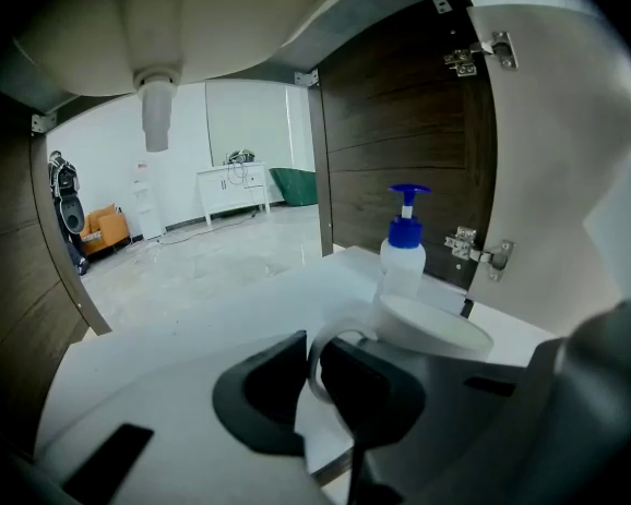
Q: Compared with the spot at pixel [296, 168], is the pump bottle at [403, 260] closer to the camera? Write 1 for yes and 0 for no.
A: 1
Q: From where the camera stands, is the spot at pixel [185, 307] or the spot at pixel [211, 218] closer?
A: the spot at pixel [185, 307]
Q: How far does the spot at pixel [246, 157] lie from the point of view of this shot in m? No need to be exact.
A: roughly 2.7 metres
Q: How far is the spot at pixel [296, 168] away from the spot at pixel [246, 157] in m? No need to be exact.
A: roughly 1.0 metres
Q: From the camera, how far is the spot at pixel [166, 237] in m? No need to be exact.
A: roughly 2.2 metres
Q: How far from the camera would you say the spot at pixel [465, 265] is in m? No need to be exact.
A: roughly 0.2 metres
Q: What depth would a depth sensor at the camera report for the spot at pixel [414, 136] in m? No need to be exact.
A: roughly 0.2 metres
